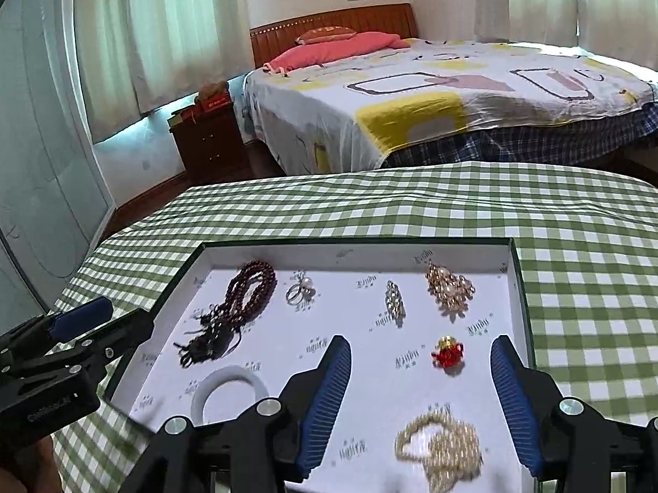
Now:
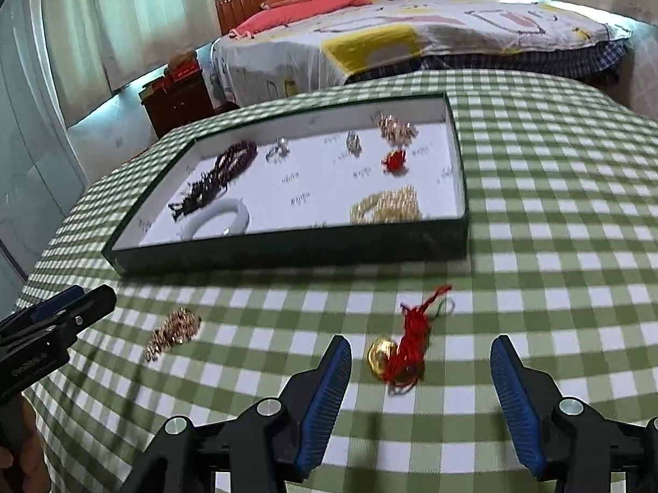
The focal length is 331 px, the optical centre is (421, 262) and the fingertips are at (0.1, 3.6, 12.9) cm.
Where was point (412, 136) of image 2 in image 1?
[468, 298]
